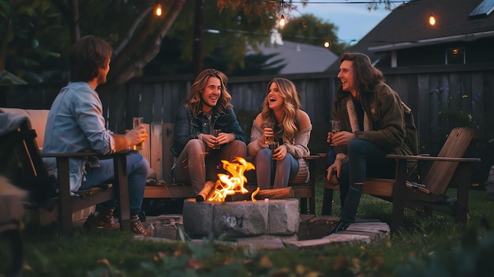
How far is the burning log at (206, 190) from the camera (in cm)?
514.1
